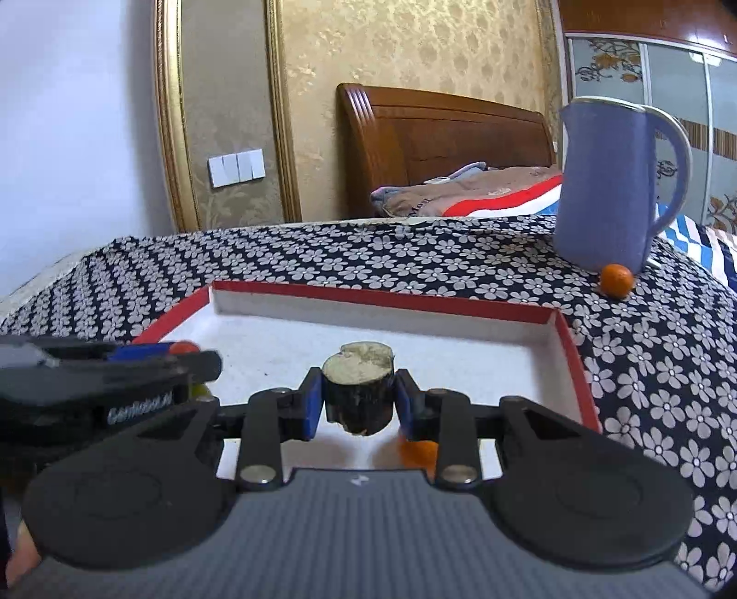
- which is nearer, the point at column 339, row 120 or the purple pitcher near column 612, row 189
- The purple pitcher near column 612, row 189
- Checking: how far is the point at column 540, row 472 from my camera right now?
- 0.051 m
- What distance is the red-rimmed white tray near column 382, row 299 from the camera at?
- 0.281 m
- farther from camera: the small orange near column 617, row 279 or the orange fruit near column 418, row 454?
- The small orange
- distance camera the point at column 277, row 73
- 0.905 m
